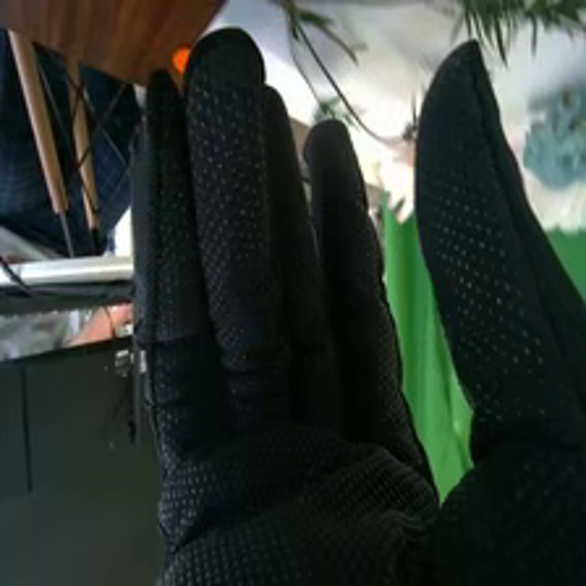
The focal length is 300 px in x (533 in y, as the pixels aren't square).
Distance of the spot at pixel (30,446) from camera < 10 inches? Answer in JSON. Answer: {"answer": false}
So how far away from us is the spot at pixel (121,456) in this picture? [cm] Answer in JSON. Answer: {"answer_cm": 65.9}
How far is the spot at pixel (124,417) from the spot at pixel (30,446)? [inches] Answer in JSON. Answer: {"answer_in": 6.3}
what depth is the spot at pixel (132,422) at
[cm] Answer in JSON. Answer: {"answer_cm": 67.5}
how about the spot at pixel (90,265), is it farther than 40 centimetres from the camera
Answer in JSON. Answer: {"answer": true}
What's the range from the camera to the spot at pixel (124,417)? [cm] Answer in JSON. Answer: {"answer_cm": 66.5}
